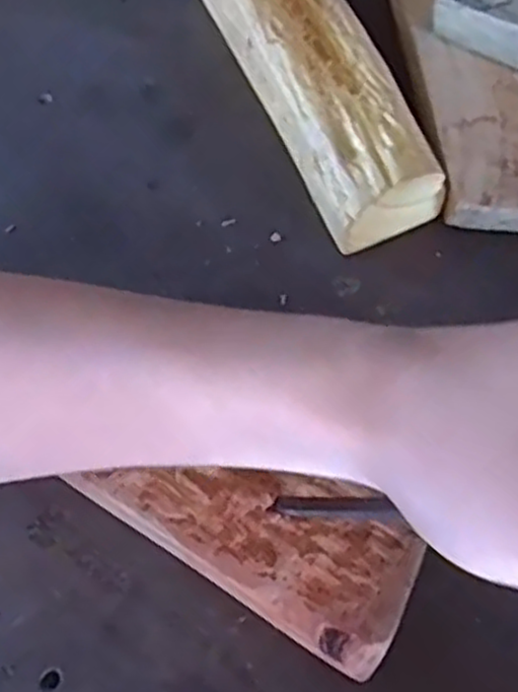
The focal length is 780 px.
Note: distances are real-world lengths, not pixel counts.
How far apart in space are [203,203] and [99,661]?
0.208 metres

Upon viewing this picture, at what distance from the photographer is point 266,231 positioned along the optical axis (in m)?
0.365

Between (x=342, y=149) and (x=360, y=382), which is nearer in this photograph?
(x=360, y=382)

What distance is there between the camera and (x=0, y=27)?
426 millimetres

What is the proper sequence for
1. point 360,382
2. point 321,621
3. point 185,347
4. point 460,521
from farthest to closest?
point 321,621 → point 185,347 → point 360,382 → point 460,521

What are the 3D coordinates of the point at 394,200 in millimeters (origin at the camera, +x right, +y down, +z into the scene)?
(59, -63, 334)

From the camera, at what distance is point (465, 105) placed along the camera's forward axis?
36.6 centimetres

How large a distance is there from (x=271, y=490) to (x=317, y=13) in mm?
241

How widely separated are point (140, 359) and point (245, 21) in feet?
0.777

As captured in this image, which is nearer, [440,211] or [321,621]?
[321,621]

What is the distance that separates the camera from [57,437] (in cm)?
23.8

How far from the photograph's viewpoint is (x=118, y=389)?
0.208 meters

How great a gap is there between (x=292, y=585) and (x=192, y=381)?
0.318 feet

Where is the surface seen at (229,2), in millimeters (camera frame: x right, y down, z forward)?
(-15, -175, 391)

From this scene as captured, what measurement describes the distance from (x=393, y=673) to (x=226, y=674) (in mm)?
58

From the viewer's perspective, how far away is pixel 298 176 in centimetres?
37.3

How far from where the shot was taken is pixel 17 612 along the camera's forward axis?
287 millimetres

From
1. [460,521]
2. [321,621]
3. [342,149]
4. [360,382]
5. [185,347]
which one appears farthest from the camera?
[342,149]

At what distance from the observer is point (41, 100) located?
409mm

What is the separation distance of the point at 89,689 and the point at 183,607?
0.136ft

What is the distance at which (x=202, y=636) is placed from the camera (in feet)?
0.921

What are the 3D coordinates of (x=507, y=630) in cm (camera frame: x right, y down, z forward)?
(8.7, 9.9, 27.4)

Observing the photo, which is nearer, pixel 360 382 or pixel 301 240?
pixel 360 382
